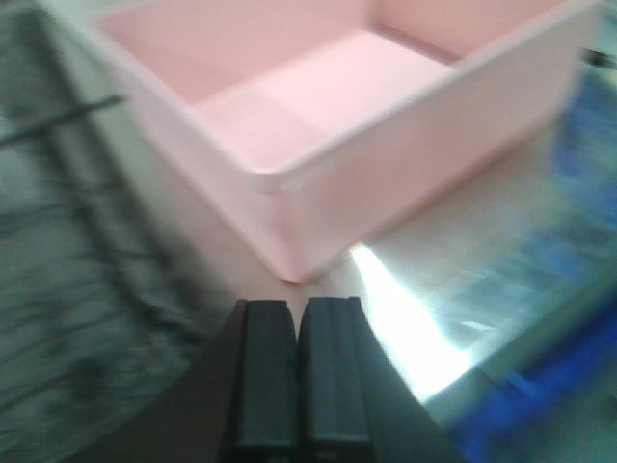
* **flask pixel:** flask not visible
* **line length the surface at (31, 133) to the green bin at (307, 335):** green bin not found
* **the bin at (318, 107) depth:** 0.415m
